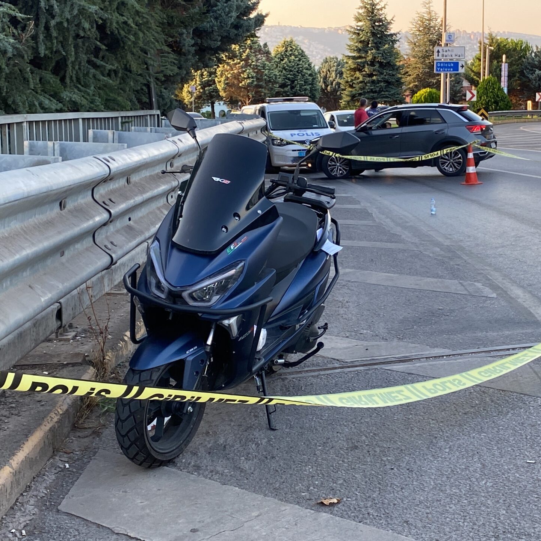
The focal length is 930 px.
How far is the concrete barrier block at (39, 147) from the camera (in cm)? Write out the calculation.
Opposite edges: (23, 147), (54, 148)
Real size ≈ 26.0 cm
Apparent size = √((54 − 23)² + (148 − 147)²) = 31 px
Distance = focal length × real size ÷ apparent size = 930 × 26.0 ÷ 31 = 780.0 cm
